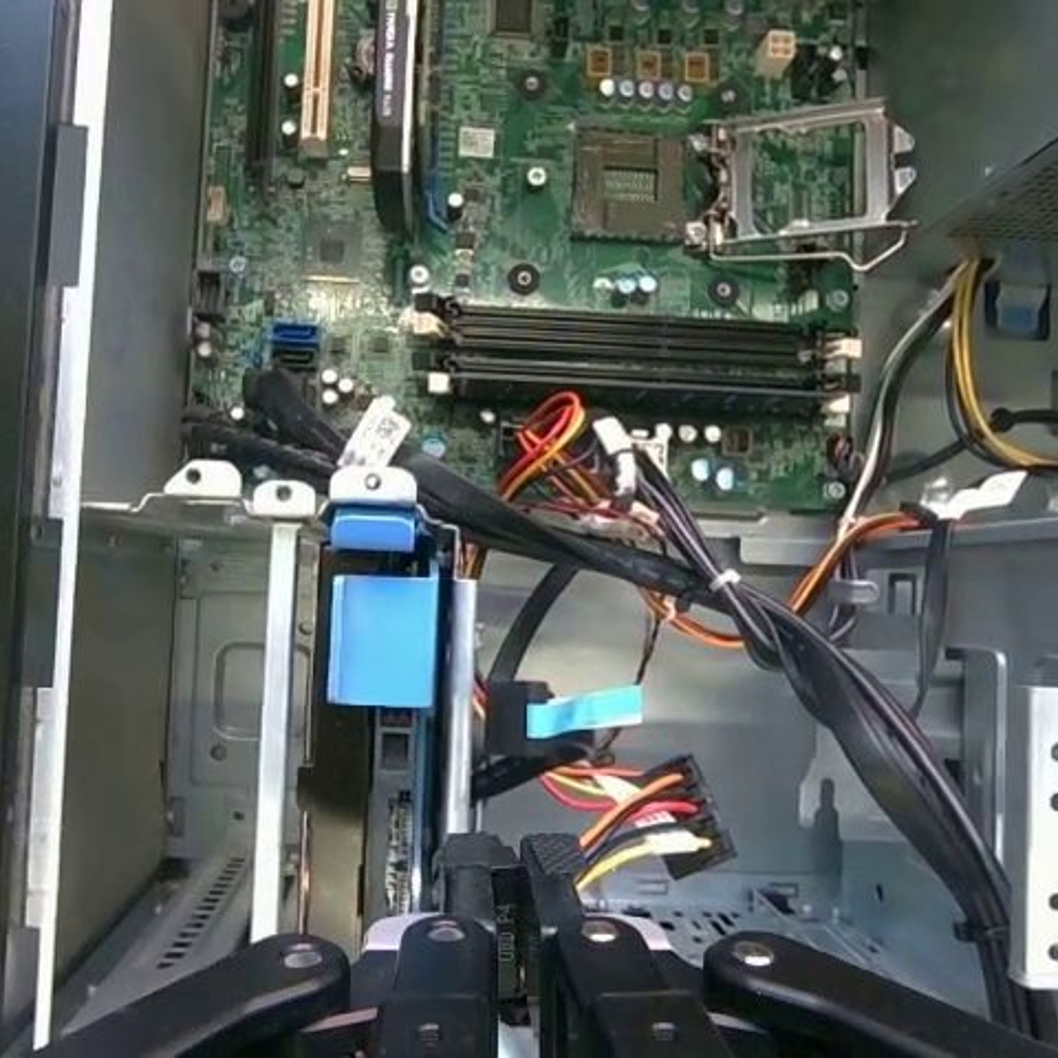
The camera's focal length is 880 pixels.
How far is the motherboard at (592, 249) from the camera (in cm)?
32.0
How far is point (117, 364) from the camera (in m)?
0.235
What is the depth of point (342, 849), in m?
0.179
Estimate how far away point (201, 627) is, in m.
0.327
